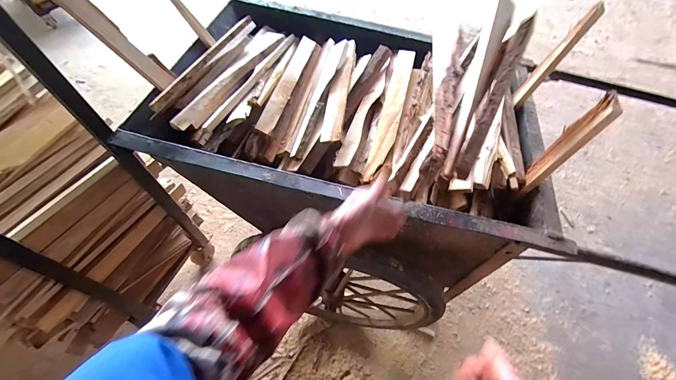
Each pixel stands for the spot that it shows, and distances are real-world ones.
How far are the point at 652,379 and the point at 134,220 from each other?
192.6cm

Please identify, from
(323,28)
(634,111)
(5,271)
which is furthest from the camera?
(634,111)

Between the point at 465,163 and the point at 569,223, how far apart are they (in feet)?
4.650

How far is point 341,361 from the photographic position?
4.019ft

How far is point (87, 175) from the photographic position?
88.6cm

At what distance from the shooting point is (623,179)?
1.718m

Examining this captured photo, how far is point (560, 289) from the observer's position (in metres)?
1.383

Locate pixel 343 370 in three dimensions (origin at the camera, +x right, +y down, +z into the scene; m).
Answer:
(0.020, 0.682, 1.207)

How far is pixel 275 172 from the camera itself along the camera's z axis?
2.323 ft

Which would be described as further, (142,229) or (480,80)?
(142,229)

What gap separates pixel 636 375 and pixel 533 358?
1.194 ft

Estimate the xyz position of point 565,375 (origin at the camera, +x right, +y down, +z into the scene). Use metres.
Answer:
(0.848, 0.693, 1.189)

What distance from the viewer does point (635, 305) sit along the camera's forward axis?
4.334ft

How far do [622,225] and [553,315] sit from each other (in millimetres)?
645

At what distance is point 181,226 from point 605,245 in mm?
1885

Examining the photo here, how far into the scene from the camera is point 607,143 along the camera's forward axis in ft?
6.031

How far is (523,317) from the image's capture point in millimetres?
1308

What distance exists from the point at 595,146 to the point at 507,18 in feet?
5.188

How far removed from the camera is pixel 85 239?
0.910 meters

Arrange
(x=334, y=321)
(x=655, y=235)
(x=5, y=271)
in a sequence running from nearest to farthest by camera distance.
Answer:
(x=5, y=271) → (x=334, y=321) → (x=655, y=235)

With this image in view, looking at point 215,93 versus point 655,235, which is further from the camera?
point 655,235

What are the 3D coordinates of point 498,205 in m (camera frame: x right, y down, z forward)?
(0.442, 0.041, 0.880)

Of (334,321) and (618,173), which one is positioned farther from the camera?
(618,173)
